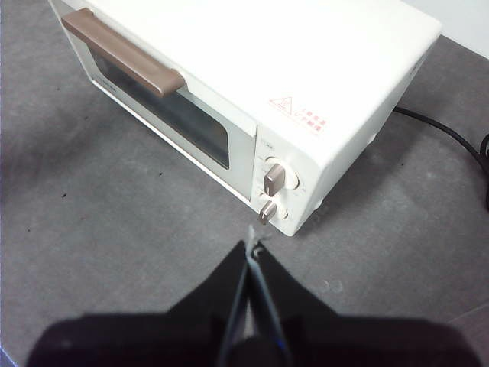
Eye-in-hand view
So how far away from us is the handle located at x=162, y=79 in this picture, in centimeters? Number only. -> 29.0
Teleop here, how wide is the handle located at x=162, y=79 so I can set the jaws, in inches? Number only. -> 0.9
